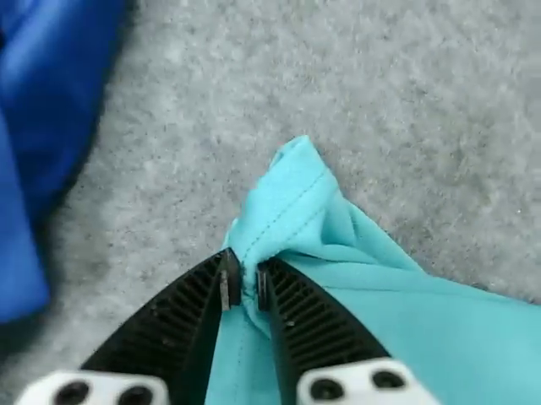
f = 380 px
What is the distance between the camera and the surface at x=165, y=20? Estimated at 14.2 centimetres.
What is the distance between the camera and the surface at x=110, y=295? Estimated at 14.0 centimetres.
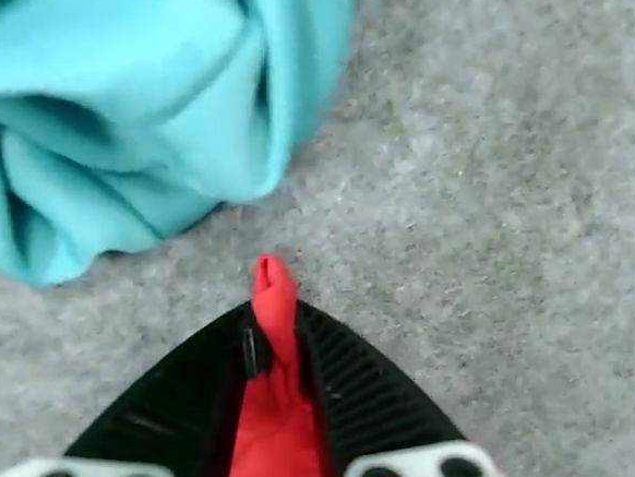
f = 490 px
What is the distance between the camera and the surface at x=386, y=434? Estimated at 8.5 centimetres.
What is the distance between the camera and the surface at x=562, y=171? Estimated at 12.2 centimetres.
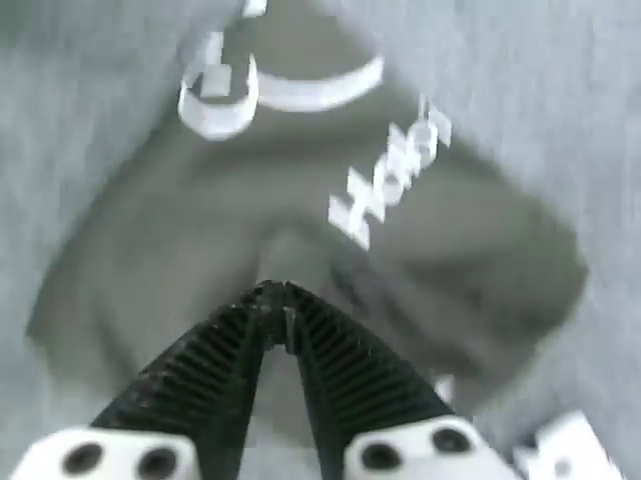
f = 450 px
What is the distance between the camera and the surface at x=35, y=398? Estimated at 20.0 centimetres.
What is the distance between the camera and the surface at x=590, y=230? Estimated at 20.6 centimetres.
